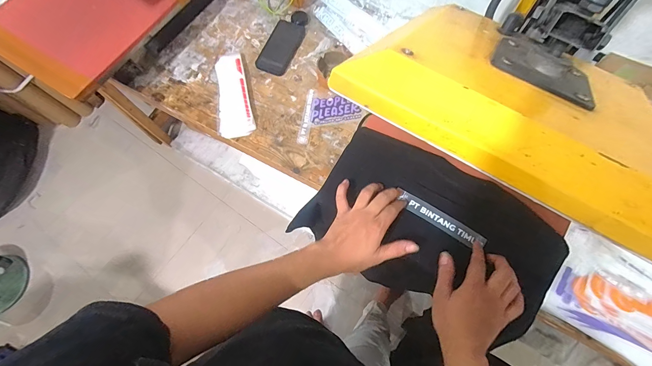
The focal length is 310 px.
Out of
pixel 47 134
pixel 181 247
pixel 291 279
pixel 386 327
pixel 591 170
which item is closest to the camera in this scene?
pixel 591 170

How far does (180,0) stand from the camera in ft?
2.52

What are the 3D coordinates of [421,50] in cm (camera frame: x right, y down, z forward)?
(10.2, -14.2, 32.6)

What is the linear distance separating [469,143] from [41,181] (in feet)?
6.19

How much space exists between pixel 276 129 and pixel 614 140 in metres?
0.62

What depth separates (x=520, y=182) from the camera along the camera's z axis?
0.908 ft

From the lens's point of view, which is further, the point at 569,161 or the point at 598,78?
the point at 598,78

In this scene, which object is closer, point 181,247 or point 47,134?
point 181,247

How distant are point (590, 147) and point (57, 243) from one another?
199.1 centimetres

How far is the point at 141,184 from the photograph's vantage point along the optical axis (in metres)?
1.65

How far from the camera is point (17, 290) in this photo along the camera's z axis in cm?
127.8

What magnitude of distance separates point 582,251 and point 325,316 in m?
0.95

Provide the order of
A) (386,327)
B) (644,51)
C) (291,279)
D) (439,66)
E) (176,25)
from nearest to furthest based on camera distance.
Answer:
(439,66), (291,279), (644,51), (176,25), (386,327)

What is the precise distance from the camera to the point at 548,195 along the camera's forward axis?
0.883 ft

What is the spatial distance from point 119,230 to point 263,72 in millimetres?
1351

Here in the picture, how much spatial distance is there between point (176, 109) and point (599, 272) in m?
1.00

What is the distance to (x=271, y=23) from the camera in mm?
860

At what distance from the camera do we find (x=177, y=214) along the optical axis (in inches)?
63.59

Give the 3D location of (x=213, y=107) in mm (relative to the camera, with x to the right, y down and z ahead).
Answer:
(-282, -189, 781)

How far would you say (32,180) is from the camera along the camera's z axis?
1.46 meters

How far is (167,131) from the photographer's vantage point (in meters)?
1.58

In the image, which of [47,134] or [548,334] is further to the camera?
[47,134]

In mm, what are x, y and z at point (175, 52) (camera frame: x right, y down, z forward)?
(-412, -360, 853)
